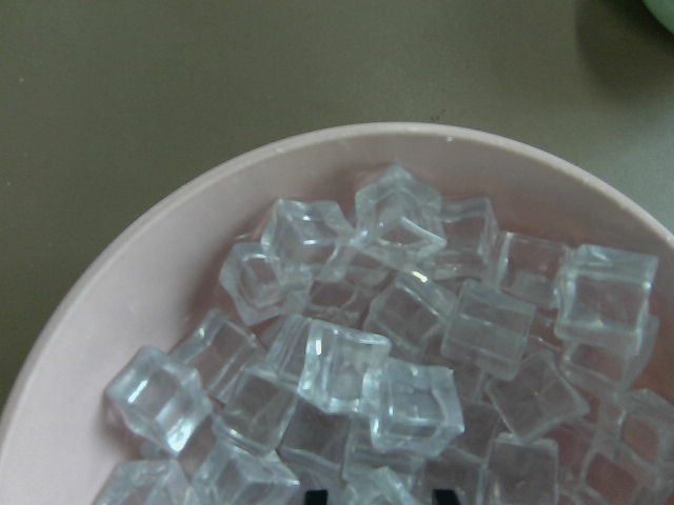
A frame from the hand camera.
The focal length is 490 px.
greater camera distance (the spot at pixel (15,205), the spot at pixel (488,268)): The spot at pixel (15,205)
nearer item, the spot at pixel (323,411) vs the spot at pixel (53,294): The spot at pixel (323,411)
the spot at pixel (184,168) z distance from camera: 0.233 m
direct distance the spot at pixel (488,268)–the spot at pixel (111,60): 0.210 m
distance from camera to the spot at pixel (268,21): 0.253 m
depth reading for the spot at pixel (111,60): 0.243 m
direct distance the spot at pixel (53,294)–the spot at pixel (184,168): 0.081 m
